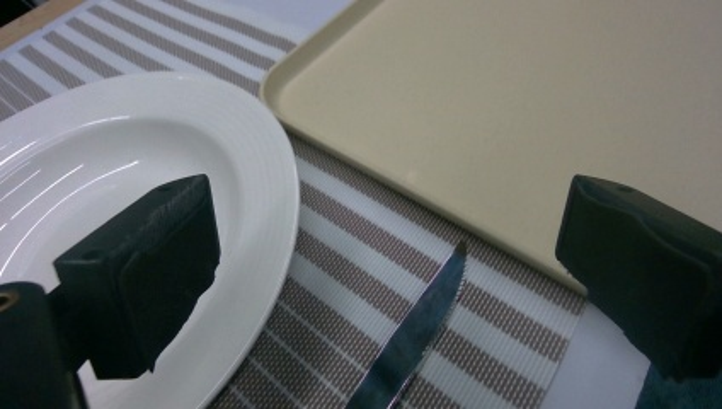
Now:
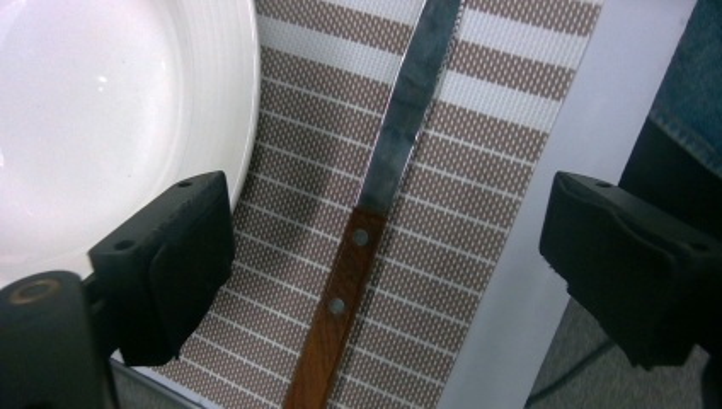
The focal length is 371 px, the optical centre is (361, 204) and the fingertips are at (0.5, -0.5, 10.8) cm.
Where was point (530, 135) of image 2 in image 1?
out of view
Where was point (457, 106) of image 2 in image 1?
[434, 387]
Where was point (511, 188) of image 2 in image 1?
out of view
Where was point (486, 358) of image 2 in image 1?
out of view
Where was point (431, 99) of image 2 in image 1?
[412, 372]
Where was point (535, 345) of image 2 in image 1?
out of view
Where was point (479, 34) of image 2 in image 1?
[465, 328]
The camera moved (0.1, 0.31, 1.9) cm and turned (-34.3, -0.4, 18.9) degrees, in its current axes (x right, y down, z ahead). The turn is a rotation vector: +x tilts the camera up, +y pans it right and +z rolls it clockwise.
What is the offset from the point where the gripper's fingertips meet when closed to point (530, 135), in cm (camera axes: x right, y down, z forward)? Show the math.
Match in image 1: out of view, so can't triangulate
Depth by eye ~ 13.2 cm
Right of the camera = (x - centre x) * depth / focal length = (530 - 361) * 13.2 / 371 = 6.0 cm
Down from the camera = (y - centre y) * depth / focal length = (135 - 204) * 13.2 / 371 = -2.5 cm
From the fingertips = (right, down, depth) - fingertips = (6.0, -2.5, 13.2) - (0.5, -0.5, 10.8) = (5.5, -2.0, 2.4) cm
Between the fingers? no
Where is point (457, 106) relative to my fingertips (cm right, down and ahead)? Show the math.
Match in image 1: (434, 387)
Lens distortion: small
Without the rotation = (434, 387) rotated by (34.3, 0.4, -18.9) degrees = (447, 125)
Disparity in y = 125 - 106 = 19 px
Pixels from centre = 125 - 204 = -79 px
Depth = (focal length * move down - pixels from centre * move ahead) / disparity = (371 * 0.31 - (-79) * 1.9) / 19 = (115.01 - (-150.1)) / 19 = 265.11 / 19 = 14.0 cm
Right of the camera = (x - centre x) * depth / focal length = (457 - 361) * 14.0 / 371 = 3.6 cm
Down from the camera = (y - centre y) * depth / focal length = (106 - 204) * 14.0 / 371 = -3.7 cm
From the fingertips = (right, down, depth) - fingertips = (3.6, -3.7, 14.0) - (0.5, -0.5, 10.8) = (3.1, -3.2, 3.2) cm
Between the fingers? no
